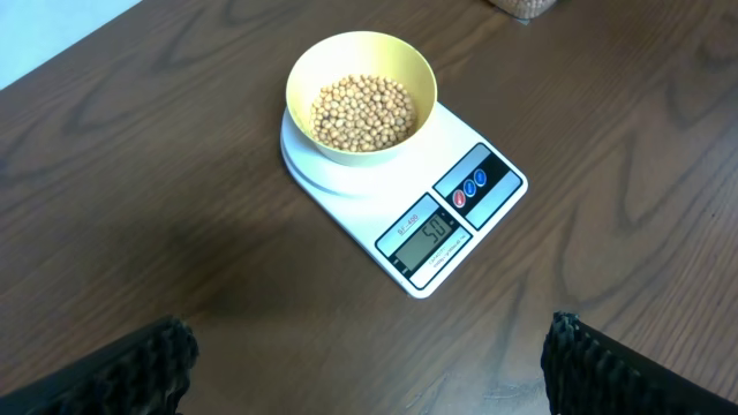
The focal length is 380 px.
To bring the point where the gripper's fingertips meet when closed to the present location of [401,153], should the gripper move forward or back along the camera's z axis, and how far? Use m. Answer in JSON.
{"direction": "forward", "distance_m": 0.211}

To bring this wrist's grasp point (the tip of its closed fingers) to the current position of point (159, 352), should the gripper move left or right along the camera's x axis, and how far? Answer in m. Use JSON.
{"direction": "left", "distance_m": 0.045}

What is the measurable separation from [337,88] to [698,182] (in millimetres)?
353

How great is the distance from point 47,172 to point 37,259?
9.0cm

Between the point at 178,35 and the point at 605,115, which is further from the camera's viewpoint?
the point at 178,35

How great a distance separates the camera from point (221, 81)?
402 millimetres

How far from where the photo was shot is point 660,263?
1.064 ft

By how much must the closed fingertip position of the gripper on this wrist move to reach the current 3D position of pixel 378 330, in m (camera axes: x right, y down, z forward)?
(0.006, 0.066, 0.209)

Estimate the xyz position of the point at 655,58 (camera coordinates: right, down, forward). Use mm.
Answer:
(315, -166, 412)

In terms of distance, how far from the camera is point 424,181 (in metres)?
0.330

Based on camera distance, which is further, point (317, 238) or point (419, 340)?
point (317, 238)

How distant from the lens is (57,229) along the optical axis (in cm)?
33.9

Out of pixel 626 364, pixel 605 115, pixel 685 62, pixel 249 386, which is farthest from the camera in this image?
pixel 685 62

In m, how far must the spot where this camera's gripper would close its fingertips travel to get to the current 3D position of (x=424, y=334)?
0.223

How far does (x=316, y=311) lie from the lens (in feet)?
1.018

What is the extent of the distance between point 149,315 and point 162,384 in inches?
10.68

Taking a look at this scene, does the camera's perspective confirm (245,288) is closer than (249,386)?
No

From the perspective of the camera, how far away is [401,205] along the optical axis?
322 mm

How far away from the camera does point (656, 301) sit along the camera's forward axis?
0.313m

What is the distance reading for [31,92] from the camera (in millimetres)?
398

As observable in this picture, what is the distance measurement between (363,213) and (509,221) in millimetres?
133

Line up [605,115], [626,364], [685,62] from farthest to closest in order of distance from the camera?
[685,62], [605,115], [626,364]

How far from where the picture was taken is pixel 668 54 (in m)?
0.413

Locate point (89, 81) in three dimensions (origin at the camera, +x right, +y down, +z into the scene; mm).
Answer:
(-308, -138, 404)

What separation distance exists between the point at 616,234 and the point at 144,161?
17.71 inches

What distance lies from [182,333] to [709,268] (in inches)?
16.23

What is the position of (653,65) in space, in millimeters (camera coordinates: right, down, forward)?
(309, -157, 408)
